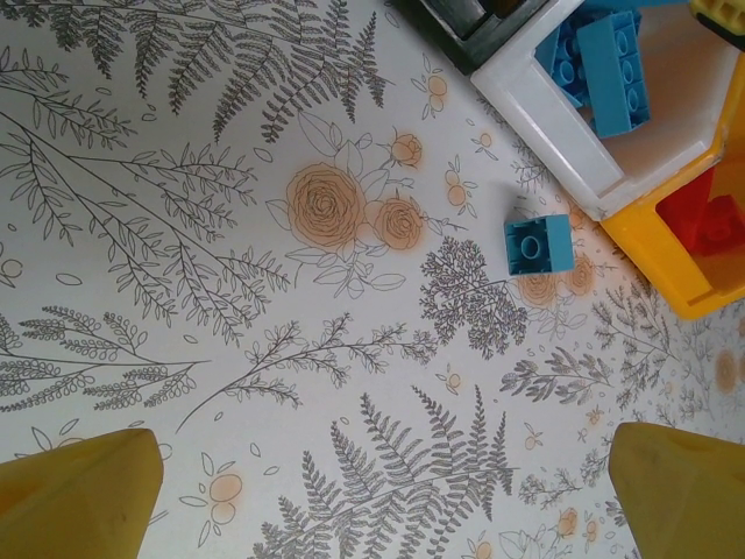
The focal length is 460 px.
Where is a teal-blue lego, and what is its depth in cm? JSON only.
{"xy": [539, 243], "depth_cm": 25.4}
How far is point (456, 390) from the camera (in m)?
0.25
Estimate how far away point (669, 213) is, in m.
0.29
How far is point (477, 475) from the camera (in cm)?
25.5
